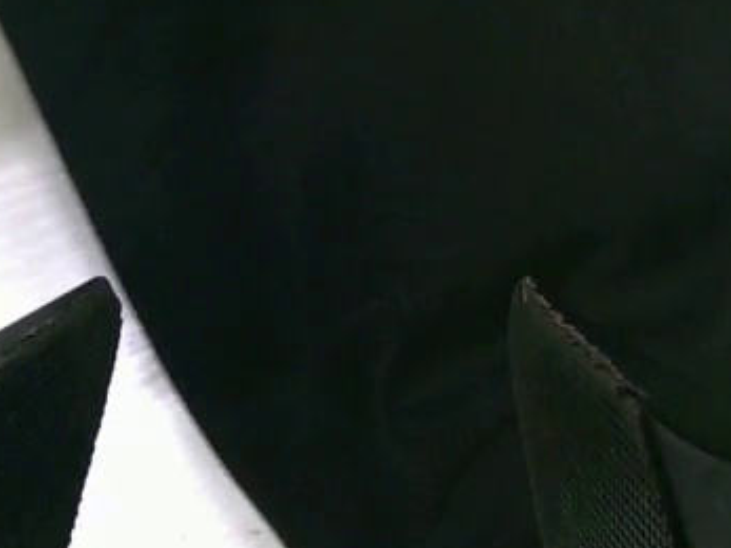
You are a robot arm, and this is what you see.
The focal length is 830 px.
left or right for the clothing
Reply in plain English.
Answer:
The clothing lies to the gripper's right.
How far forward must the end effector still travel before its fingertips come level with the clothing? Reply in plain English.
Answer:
The forward distance from the fingertips along the tool axis to the clothing is 9.6 centimeters.
